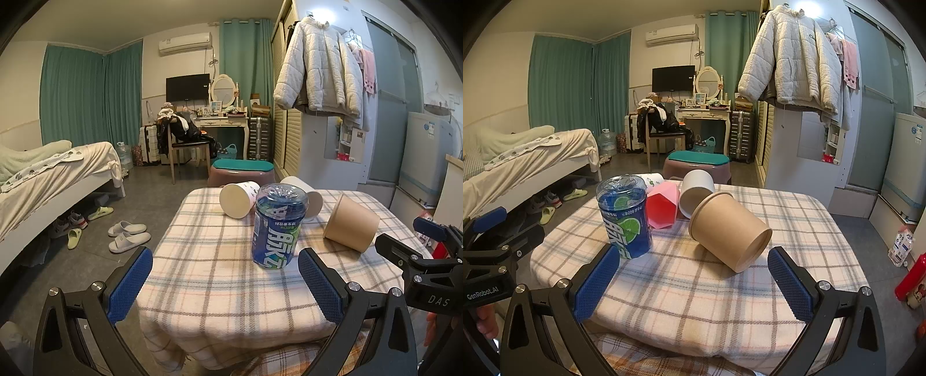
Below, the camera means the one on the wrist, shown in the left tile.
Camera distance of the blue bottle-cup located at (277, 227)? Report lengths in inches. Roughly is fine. 8 in
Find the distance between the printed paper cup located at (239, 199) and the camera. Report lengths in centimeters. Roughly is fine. 35 cm
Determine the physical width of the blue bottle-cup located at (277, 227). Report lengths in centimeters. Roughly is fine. 6 cm
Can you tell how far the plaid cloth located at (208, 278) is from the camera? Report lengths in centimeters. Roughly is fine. 23 cm
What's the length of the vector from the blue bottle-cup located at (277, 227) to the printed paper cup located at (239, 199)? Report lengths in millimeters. 149 mm
